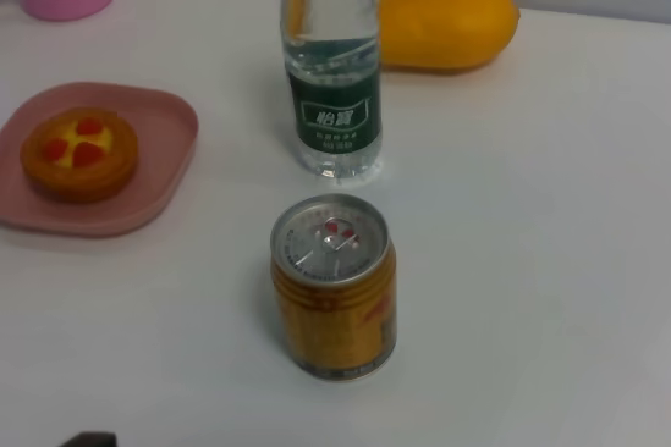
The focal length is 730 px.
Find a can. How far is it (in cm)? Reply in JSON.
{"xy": [333, 249], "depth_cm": 36.7}
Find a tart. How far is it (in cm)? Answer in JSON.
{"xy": [80, 153], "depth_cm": 47.0}
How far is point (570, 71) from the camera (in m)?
0.590
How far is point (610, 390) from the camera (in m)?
0.413
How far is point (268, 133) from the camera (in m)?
0.541
